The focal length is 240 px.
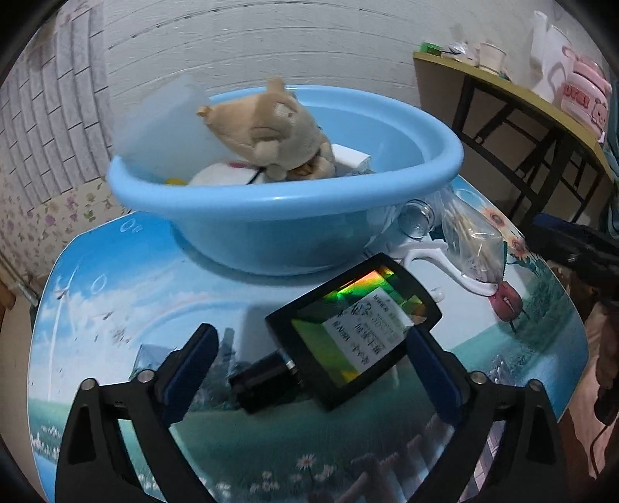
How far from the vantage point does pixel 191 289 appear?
15.6 centimetres

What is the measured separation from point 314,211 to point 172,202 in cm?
4.7

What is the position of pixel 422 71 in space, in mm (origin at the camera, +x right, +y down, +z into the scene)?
(358, -600, 519)

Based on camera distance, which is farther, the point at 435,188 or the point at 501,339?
the point at 501,339

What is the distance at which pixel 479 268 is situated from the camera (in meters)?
0.151

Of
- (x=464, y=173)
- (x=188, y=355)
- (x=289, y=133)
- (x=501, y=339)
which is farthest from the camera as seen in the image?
(x=464, y=173)

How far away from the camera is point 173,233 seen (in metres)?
0.195

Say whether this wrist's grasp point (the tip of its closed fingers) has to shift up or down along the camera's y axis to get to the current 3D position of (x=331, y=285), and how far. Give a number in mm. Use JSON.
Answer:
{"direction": "up", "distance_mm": 20}

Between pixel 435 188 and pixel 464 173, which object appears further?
pixel 464 173

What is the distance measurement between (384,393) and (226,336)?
99 mm

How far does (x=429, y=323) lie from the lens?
118 mm

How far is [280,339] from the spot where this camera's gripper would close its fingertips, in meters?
0.025

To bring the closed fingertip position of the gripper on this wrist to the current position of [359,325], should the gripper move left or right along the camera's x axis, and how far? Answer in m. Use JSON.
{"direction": "right", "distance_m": 0.026}

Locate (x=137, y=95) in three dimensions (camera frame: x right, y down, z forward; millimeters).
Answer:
(-464, -438, 391)

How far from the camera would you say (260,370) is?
10.1 centimetres

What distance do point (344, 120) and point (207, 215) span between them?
0.740 ft

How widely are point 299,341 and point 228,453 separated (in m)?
0.076

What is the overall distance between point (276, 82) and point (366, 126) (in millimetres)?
149

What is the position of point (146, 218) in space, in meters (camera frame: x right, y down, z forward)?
(-0.180, -0.044, 0.212)

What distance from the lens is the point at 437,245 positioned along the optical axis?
168mm

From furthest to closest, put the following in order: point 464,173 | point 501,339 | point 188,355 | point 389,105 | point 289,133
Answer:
point 464,173 → point 389,105 → point 501,339 → point 289,133 → point 188,355

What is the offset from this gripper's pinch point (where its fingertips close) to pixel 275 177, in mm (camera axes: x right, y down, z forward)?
(-20, -83, 2)

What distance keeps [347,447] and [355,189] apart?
120mm

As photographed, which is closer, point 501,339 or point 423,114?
point 501,339

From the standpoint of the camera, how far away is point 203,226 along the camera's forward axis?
0.353 ft

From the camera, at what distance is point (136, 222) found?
0.683ft

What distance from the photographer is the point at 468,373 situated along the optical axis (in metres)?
0.065
